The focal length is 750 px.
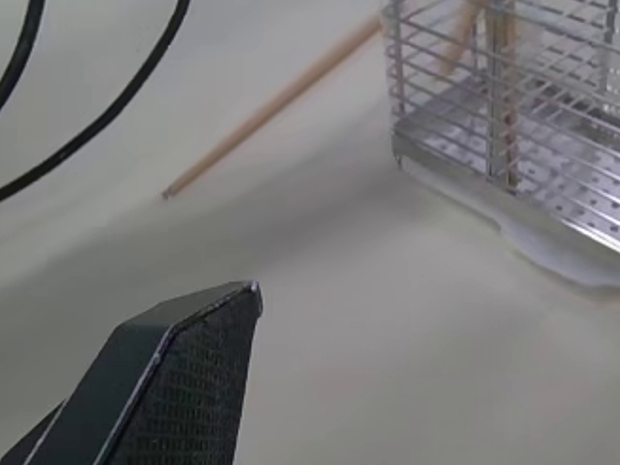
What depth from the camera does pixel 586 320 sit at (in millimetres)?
285

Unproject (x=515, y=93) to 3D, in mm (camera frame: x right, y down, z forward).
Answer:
(88, -60, 316)

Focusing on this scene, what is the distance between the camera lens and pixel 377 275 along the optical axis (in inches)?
12.64

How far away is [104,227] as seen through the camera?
0.37 meters

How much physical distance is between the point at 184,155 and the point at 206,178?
26 millimetres

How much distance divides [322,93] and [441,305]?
179 mm

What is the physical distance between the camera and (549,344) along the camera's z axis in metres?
0.28

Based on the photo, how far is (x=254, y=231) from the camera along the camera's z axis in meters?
0.35

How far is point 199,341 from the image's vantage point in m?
0.08

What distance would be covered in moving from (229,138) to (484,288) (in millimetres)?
172

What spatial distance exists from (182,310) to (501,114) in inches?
10.15

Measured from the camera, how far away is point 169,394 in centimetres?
7.4

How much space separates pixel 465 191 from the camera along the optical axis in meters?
0.35

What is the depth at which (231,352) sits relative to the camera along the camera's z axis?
0.311 feet

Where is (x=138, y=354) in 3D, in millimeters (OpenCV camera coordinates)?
(-17, 12, 76)

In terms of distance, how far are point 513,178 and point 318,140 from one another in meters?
0.12

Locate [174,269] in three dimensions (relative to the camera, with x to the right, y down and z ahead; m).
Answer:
(-0.059, 0.017, 0.339)

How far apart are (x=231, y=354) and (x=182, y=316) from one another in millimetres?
12

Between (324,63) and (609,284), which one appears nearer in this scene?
(609,284)
